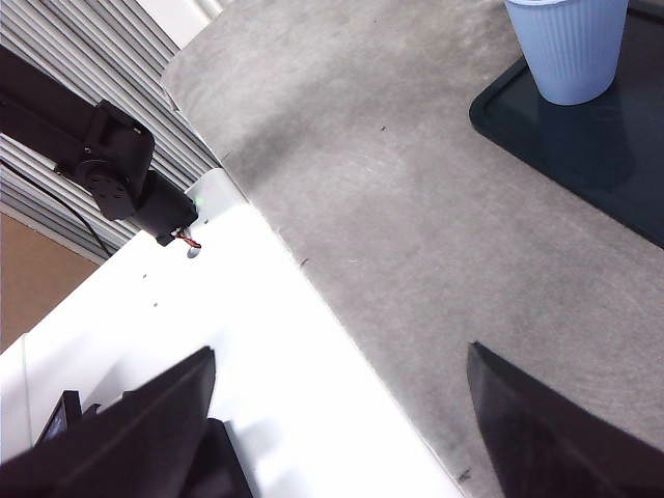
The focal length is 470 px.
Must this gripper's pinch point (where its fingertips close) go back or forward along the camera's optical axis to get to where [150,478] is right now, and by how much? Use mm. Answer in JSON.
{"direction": "back", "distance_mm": 33}

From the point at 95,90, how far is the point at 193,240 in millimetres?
981

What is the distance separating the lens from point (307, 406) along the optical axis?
360 millimetres

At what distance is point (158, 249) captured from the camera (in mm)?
553

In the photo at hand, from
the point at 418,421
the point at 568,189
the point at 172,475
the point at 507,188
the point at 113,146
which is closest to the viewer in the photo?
the point at 172,475

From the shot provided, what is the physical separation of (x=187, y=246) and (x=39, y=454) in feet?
1.552

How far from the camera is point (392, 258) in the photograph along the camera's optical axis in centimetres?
38.8

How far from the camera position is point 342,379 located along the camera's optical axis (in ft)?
1.172

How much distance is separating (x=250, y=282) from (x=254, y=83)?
1.028 feet

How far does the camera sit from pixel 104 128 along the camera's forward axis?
1.394 ft

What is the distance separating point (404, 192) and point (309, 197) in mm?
104

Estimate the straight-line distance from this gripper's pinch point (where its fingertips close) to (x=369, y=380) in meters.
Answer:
0.234

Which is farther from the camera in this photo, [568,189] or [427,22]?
[427,22]

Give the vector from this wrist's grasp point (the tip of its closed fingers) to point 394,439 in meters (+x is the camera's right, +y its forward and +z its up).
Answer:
(0.036, 0.194, -0.100)

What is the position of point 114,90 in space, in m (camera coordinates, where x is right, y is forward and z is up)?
(-0.618, 1.288, 0.430)

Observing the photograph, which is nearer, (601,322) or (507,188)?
(601,322)

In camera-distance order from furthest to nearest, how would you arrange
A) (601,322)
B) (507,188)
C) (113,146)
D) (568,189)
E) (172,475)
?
(113,146) > (507,188) > (568,189) > (601,322) > (172,475)

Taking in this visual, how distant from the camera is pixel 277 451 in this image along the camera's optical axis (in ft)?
1.163

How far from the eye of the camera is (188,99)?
705mm

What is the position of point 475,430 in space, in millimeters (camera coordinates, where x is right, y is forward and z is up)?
(85, 296, -115)

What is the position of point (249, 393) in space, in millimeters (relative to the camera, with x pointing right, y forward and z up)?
(-76, 392, -123)

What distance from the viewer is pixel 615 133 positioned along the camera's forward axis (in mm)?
342

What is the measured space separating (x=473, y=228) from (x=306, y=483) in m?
0.225

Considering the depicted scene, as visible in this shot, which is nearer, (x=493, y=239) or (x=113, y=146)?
(x=493, y=239)

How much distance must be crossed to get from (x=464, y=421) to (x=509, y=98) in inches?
10.64

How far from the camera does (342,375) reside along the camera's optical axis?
1.177 ft

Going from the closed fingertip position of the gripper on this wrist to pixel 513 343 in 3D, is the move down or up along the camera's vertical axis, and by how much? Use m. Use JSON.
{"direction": "down", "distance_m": 0.034}
